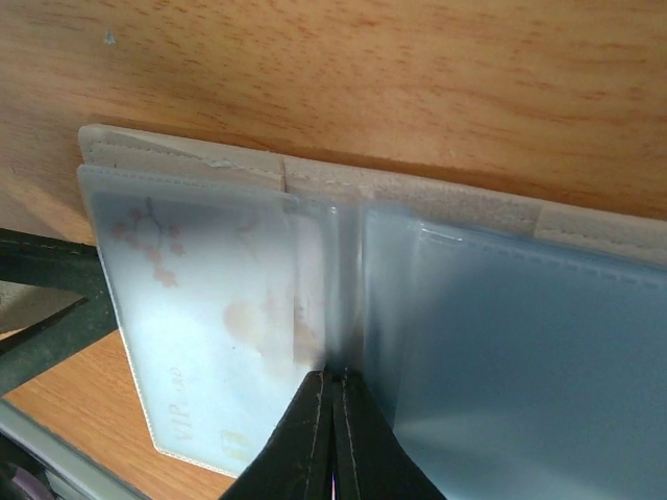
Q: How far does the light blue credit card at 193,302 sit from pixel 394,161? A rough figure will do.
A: 6 centimetres
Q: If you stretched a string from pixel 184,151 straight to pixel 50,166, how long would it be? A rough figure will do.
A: 6 centimetres
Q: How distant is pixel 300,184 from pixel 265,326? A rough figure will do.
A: 3 centimetres
